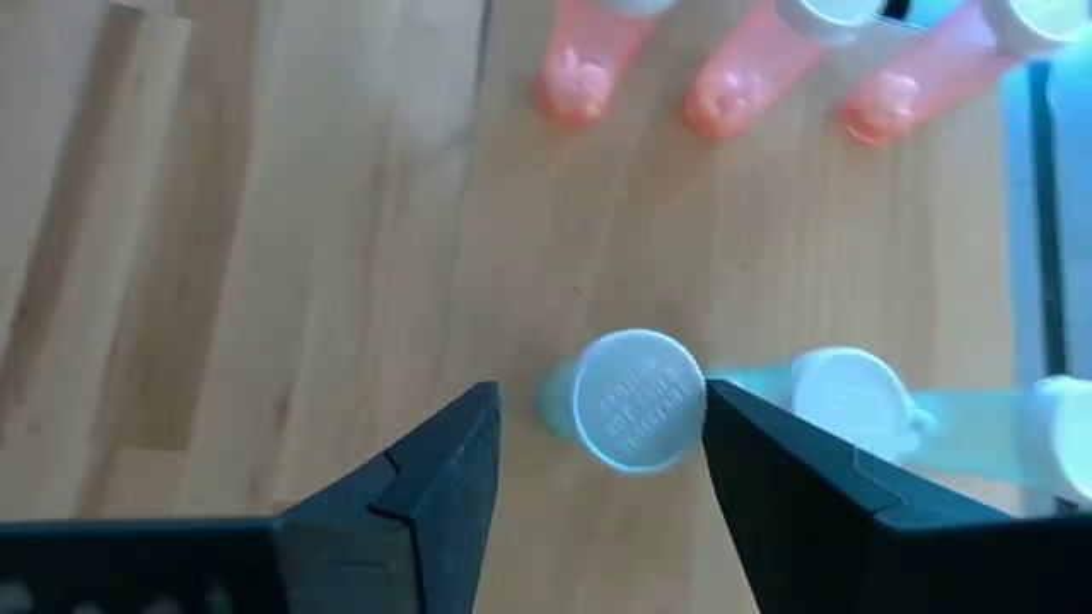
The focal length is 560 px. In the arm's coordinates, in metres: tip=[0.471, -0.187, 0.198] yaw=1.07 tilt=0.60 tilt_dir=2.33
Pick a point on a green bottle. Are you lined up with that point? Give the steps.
Green bottle: at (637, 399)
Where the gripper would land if lowered vertically: (610, 401)
Gap right in the image ≈ 0.002 m
Gap up in the image ≈ 0.000 m
Image right, in the arm's axes = (cos(yaw), sin(yaw)) = (cos(1.07), sin(1.07)) = (0.480, 0.877)
Image up, in the arm's axes = (-sin(yaw), cos(yaw)) = (-0.877, 0.480)
Move = gap right · image right + gap up · image up = 0.002 · (0.480, 0.877) + 0.000 · (-0.877, 0.480) = (0.001, 0.002) m
New position = tip + move = (0.471, -0.187) + (0.001, 0.002) = (0.472, -0.185) m
Length of the move = √(0.001² + 0.002²) = 0.002 m
Lined up (within 0.02 m)? 0.002 < 0.02, so yes
